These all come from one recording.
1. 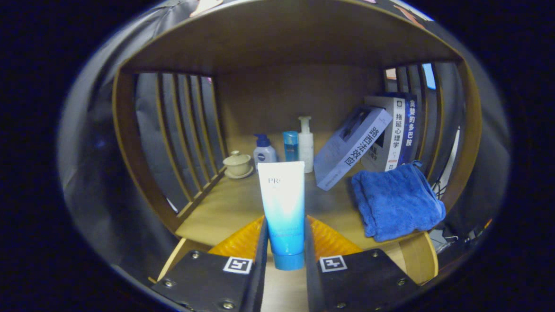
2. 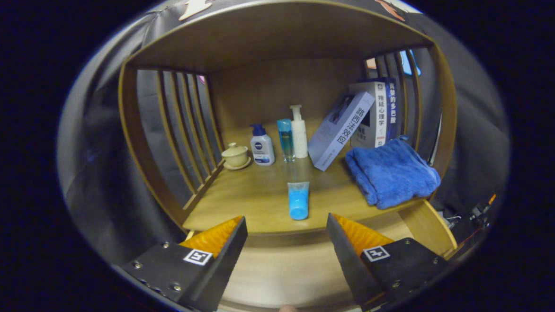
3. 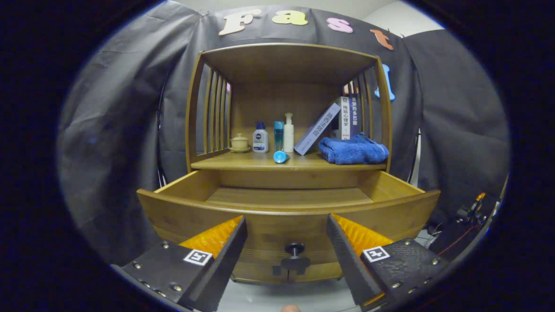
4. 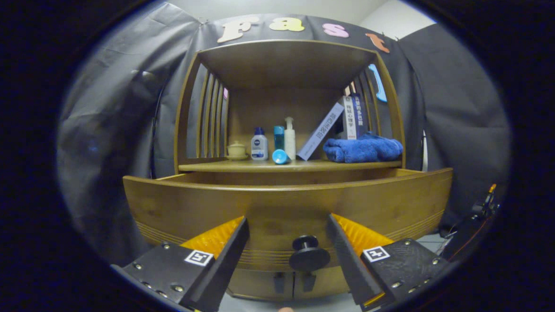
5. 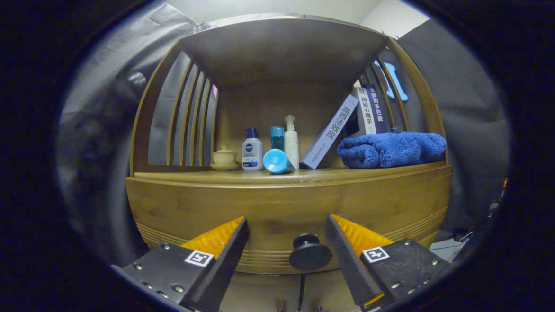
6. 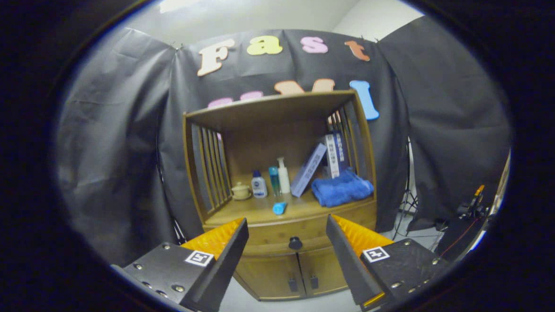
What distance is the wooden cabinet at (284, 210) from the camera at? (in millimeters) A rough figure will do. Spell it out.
Four hundred seventy-five millimetres

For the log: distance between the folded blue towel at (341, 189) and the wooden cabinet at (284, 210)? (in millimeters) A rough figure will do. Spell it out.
One hundred ninety-four millimetres

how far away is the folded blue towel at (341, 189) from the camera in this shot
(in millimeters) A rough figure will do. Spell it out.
Four hundred twenty-two millimetres

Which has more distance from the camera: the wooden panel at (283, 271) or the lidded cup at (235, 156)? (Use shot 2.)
The lidded cup

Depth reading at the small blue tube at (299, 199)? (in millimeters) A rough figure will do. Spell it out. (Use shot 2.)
Two hundred forty-eight millimetres

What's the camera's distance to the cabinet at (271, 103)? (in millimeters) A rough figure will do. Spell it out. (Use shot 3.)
Six hundred eighty-one millimetres

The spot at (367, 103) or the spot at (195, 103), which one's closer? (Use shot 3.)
The spot at (195, 103)

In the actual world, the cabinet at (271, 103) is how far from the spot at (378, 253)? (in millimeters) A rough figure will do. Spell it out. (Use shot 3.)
Seven hundred seventeen millimetres

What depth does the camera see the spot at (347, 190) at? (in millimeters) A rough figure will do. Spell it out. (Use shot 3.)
Four hundred forty-five millimetres

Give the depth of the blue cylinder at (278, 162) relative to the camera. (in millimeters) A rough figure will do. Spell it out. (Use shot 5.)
One hundred eighty-six millimetres

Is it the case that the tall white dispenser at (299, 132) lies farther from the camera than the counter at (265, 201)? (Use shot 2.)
Yes

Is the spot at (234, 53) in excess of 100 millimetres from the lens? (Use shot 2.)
Yes

